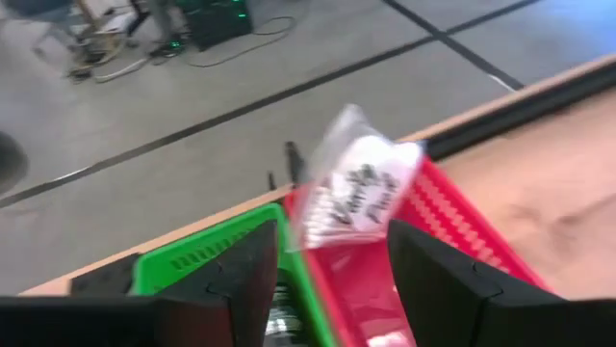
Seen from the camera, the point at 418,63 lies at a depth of 6.0ft.
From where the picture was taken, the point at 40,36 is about 11.3ft away.
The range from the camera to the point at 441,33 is 6.5ft.
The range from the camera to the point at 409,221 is 0.9ft.
